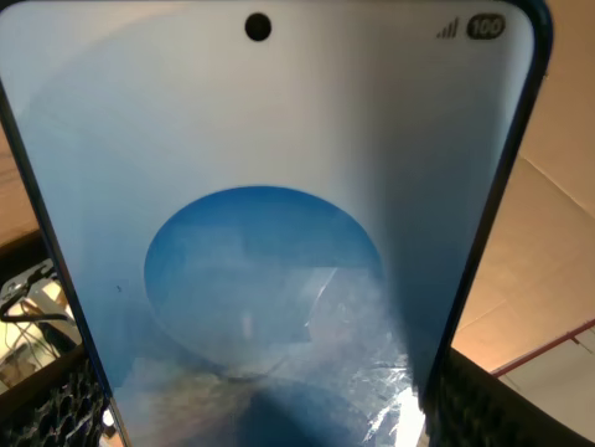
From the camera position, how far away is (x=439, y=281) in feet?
0.239

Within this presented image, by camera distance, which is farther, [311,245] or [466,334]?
[466,334]

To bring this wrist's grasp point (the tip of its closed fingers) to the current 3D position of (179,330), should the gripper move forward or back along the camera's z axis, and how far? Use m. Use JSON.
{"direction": "back", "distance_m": 0.019}

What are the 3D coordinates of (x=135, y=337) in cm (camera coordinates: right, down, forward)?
(-3.1, 2.2, 7.6)

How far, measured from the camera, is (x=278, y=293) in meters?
0.073

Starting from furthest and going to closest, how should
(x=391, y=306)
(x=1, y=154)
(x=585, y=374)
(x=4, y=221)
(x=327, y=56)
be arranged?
(x=585, y=374) > (x=4, y=221) > (x=1, y=154) > (x=391, y=306) > (x=327, y=56)

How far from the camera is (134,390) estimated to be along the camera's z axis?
3.27 inches

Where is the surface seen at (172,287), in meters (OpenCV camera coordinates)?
(-0.022, 0.012, 0.071)

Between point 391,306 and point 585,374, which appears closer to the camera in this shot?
point 391,306

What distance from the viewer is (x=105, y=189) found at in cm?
6.2

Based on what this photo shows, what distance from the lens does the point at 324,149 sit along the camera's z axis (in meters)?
0.061

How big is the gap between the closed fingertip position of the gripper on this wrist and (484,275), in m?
0.912

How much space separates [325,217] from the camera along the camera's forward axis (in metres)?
0.066

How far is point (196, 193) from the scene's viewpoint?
0.207ft

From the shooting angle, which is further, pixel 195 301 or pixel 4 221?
pixel 4 221

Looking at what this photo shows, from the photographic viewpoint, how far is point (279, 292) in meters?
0.073

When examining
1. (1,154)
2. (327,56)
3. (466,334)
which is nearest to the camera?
(327,56)

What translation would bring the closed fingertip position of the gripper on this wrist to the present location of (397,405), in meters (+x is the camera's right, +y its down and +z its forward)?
(0.029, 0.005, -0.007)

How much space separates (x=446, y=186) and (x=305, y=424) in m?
0.060

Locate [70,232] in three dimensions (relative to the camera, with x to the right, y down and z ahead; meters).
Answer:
(-0.038, 0.002, 0.065)

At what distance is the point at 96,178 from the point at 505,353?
1064mm

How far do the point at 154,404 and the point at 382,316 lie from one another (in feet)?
0.172

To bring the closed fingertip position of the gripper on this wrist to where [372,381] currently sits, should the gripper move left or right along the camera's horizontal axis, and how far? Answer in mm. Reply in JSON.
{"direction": "right", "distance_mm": 23}

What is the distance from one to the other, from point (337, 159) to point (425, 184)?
0.014 meters

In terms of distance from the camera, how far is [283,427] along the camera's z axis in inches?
3.56

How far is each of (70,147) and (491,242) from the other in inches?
36.63

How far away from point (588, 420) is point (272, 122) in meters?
3.839
